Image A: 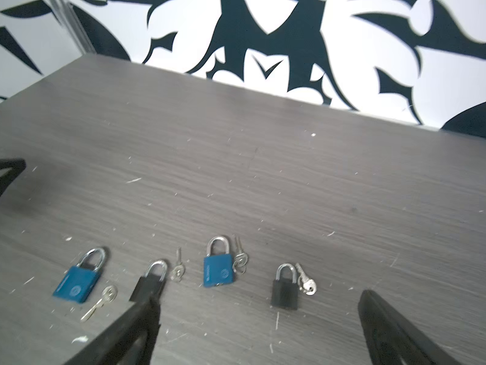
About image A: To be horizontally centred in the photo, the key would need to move right.
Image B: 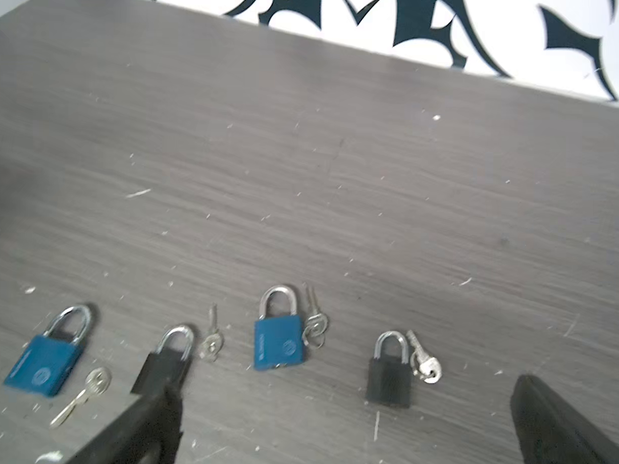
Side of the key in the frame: left.
